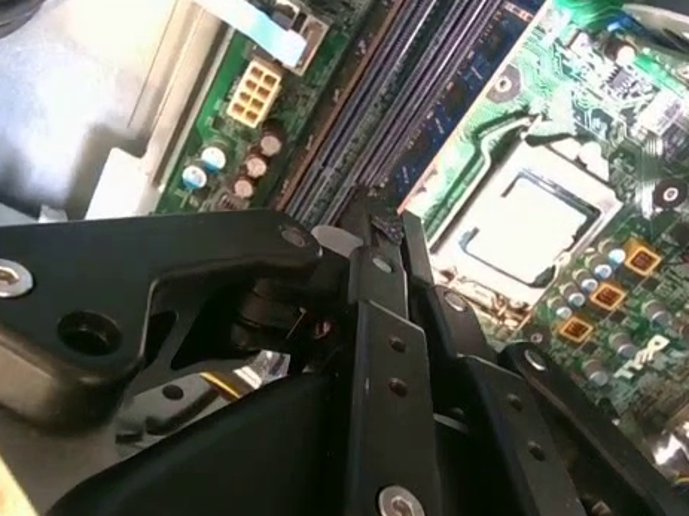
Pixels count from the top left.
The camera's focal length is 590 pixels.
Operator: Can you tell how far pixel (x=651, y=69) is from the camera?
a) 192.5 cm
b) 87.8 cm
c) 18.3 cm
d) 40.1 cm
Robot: c
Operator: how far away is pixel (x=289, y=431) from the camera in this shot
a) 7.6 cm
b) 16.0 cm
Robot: a
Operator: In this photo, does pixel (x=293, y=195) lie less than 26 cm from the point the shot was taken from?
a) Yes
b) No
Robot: a
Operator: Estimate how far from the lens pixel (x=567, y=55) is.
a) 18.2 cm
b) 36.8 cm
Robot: a
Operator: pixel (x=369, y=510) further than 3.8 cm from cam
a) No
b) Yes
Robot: b
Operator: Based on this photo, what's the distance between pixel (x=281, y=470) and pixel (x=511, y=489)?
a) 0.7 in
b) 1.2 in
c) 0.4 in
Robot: b
